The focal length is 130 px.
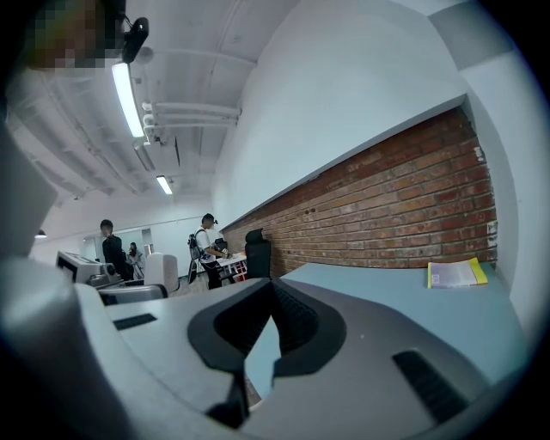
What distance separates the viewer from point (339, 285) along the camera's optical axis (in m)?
0.608

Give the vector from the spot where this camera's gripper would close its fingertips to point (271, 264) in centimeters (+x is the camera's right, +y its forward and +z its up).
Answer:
(-2.4, 161.0, -60.9)

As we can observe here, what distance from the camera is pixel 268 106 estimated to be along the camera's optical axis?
1.018 meters

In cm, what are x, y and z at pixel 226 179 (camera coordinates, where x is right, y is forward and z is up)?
(-98.3, 252.9, 76.0)

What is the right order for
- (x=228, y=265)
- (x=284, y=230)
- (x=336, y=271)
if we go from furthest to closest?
(x=228, y=265), (x=284, y=230), (x=336, y=271)

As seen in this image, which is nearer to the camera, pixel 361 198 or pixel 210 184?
pixel 361 198

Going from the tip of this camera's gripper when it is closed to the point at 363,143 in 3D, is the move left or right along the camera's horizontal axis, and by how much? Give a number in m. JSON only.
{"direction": "right", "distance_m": 0.425}

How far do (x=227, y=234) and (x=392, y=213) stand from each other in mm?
4032

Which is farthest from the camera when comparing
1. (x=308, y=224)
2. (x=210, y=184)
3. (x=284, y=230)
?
(x=210, y=184)

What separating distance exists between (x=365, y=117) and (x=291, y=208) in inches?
35.53

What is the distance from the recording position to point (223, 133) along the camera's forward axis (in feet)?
7.362

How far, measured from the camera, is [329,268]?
866 mm

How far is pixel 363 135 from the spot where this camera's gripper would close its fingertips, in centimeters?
70.9

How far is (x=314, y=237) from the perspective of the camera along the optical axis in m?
1.021

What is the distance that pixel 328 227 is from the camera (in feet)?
2.945

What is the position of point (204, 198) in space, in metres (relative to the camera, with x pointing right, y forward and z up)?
(-2.622, 4.491, 0.641)

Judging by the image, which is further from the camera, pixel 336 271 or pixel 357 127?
pixel 336 271

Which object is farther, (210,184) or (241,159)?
(210,184)

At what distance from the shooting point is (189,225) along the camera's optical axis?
162.12 inches

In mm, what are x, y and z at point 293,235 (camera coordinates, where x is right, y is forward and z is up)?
(187, 1246, -185)

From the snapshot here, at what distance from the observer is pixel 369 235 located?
0.654 m

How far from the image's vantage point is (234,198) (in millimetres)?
2228

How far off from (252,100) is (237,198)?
143.5 centimetres

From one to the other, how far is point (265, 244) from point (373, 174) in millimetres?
1200

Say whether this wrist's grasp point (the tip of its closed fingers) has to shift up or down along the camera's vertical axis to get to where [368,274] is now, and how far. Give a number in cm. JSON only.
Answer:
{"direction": "down", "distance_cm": 27.8}

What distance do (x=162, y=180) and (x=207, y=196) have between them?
6.464ft

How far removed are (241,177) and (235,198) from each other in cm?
51.4
